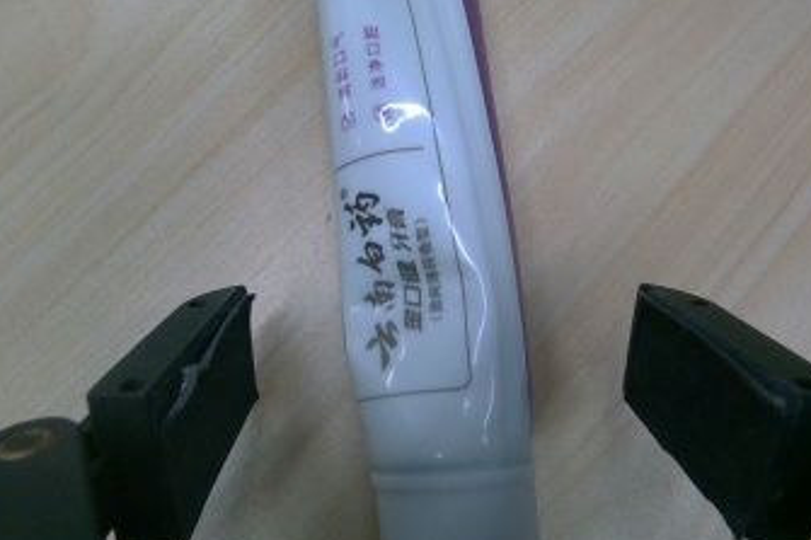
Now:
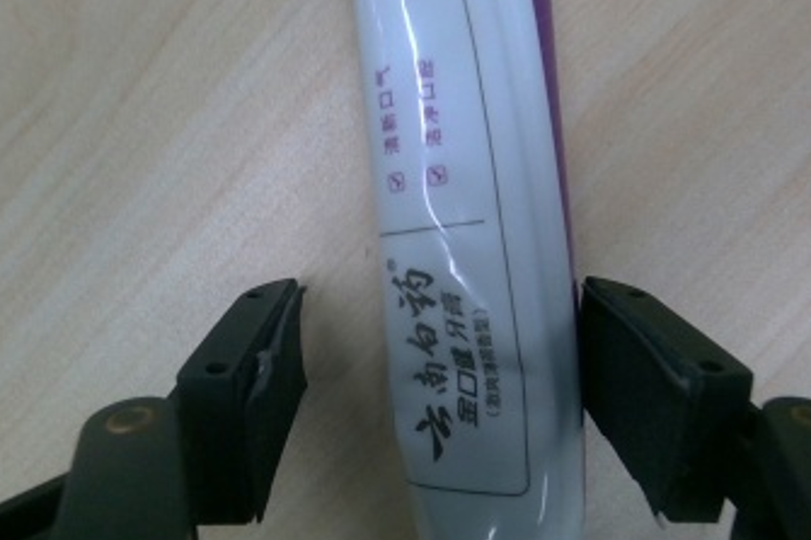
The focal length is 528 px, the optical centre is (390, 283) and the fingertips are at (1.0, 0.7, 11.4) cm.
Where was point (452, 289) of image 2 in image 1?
[396, 204]
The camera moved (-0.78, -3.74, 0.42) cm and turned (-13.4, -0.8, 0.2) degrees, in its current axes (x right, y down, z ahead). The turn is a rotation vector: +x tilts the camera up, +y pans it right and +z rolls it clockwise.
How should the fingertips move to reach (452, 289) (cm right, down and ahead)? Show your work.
In image 1: (396, 204)
Lens distortion: small
Without the rotation = (396, 204) rotated by (13.4, 0.8, -0.2) degrees = (404, 71)
Disparity in y = 71 - 289 = -218 px
Pixels from centre = 71 - 283 = -212 px
Depth = (focal length * move down - pixels from centre * move ahead) / disparity = (528 * (-3.74) - (-212) * 0.42) / (-218) = (-1974.72 - (-89.04)) / (-218) = -1885.68 / (-218) = 8.6 cm
Right of the camera = (x - centre x) * depth / focal length = (452 - 390) * 8.6 / 528 = 1.0 cm
Down from the camera = (y - centre y) * depth / focal length = (289 - 283) * 8.6 / 528 = 0.1 cm
Offset = (right, down, depth) - fingertips = (1.0, 0.1, 8.6) - (1.0, 0.7, 11.4) = (0.0, -0.6, -2.8) cm
Would the fingertips close on that exact spot? maybe
